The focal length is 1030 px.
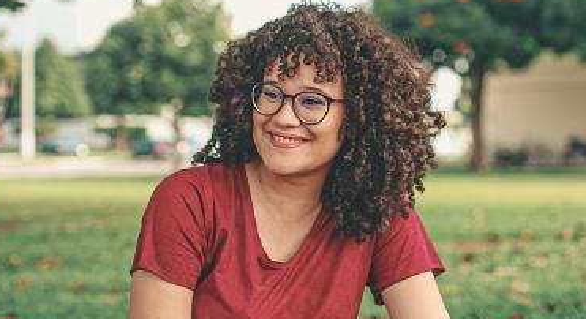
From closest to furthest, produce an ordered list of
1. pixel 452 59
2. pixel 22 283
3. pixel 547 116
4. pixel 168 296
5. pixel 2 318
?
pixel 168 296
pixel 2 318
pixel 22 283
pixel 452 59
pixel 547 116

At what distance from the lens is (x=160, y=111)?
185ft

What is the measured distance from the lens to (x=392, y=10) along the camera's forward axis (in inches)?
1174

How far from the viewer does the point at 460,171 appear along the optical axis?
31.1m

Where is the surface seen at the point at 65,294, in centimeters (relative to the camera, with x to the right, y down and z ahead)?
(-158, 94, 727)

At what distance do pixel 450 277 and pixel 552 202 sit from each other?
859 centimetres

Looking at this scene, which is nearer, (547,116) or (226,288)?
(226,288)

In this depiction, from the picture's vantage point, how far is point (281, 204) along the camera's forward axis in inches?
112

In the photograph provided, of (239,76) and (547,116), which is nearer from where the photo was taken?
(239,76)

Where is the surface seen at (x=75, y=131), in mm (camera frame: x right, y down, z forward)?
(-16819, -2164, 80540)

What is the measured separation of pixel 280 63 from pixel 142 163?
143 ft

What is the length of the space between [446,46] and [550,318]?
2534cm

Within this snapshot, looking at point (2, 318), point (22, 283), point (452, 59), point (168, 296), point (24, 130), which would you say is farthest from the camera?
point (24, 130)

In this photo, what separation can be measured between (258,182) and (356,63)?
428 millimetres

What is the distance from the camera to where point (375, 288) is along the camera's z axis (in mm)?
2858

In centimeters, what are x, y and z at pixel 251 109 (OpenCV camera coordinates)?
(-11, -14, 286)

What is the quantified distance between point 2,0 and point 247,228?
29.3 feet

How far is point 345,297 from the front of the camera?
2.73m

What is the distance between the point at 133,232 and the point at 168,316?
9.32 m

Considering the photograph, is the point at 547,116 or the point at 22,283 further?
the point at 547,116

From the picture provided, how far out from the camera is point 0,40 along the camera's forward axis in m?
59.4

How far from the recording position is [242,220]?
2.75 meters

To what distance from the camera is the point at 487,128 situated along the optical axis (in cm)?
4240
